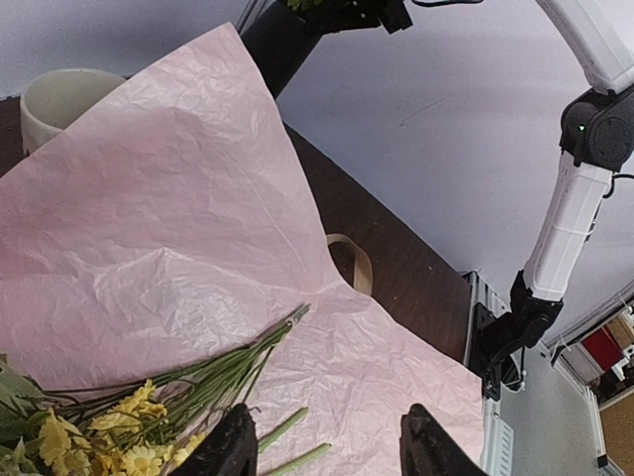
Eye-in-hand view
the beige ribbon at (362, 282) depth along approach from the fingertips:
30.9 cm
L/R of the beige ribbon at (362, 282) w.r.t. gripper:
Right
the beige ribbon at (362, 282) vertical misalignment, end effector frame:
13.1 cm down
